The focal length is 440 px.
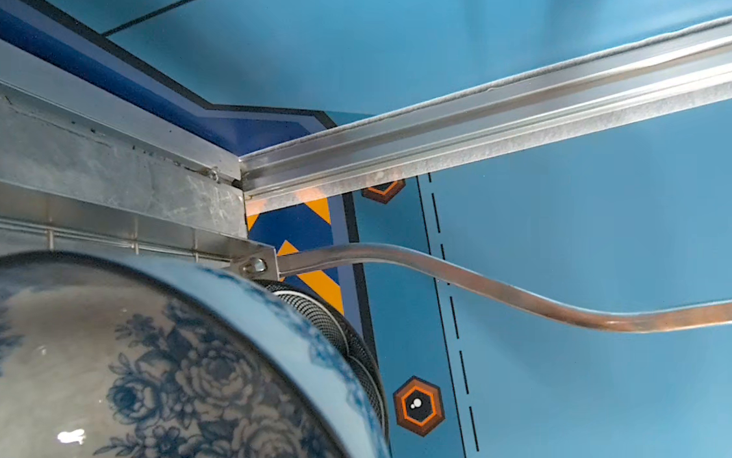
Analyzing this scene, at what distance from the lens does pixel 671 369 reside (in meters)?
0.324

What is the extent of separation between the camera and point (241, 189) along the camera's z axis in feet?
1.359

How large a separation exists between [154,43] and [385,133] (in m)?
0.186

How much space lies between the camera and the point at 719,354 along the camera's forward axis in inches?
12.42

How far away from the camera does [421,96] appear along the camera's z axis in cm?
36.1

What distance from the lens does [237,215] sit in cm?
35.6

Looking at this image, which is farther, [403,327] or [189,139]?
[403,327]

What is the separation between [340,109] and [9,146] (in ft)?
0.713

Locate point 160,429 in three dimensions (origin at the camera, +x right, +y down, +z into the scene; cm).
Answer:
(-6.3, 5.8, 13.7)

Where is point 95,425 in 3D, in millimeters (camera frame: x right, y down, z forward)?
(-78, 53, 131)

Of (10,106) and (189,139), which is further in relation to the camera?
(189,139)

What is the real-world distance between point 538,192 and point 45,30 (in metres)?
0.343

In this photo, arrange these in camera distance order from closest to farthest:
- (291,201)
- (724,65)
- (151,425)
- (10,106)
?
(151,425) → (10,106) → (724,65) → (291,201)

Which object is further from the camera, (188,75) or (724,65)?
(724,65)

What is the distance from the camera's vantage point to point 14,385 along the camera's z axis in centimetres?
11.6

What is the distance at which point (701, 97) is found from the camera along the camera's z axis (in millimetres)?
335

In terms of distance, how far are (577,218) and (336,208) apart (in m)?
0.216

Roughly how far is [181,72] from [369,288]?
221 mm

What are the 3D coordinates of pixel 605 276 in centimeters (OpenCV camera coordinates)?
(19.7, 3.6, 34.6)

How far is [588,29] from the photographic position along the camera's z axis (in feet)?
0.994

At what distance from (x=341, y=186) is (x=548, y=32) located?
207 millimetres

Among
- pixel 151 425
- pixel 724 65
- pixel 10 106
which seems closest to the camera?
pixel 151 425

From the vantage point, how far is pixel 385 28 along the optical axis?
0.886 ft
